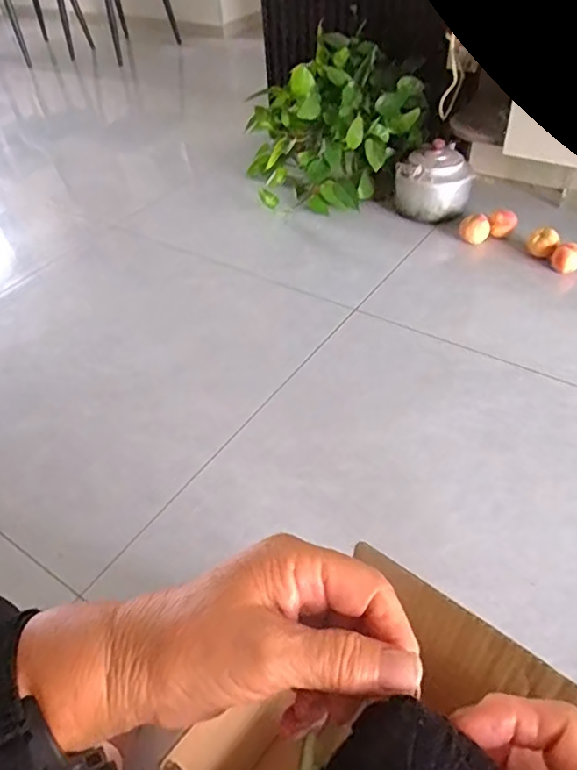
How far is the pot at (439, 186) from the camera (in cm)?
149.2
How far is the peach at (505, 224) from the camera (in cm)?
144.9
